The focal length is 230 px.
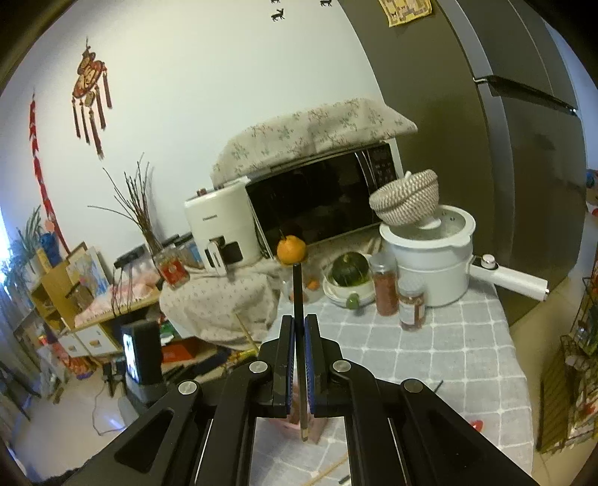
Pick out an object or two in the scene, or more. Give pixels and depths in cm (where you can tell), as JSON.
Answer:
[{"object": "slim black chopstick", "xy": [298, 299]}, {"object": "grey checked tablecloth", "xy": [430, 359], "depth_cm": 36.9}, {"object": "pink perforated plastic basket", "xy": [318, 426], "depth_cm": 30.6}]

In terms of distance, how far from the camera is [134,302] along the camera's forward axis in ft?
2.684

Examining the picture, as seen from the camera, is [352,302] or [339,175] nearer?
[352,302]

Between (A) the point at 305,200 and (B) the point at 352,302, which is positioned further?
(A) the point at 305,200

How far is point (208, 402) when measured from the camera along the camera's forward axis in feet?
0.204

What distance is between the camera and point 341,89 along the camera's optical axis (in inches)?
29.66

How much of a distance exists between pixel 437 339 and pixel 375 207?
319 mm

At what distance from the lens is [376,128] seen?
53.3 cm

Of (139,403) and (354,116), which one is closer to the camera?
(139,403)

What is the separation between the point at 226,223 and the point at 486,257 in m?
0.728

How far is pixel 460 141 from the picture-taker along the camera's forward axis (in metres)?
0.465

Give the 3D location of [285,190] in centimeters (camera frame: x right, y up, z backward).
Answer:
(-4.2, 20.2, -62.2)

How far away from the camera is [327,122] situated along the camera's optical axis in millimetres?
531

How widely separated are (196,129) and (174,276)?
618mm

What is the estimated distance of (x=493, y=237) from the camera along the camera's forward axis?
468mm

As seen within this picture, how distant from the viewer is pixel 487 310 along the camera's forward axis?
0.386 metres

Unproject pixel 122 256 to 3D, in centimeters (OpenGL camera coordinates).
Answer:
(-94.5, 3.7, -95.5)

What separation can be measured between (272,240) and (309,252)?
119 millimetres
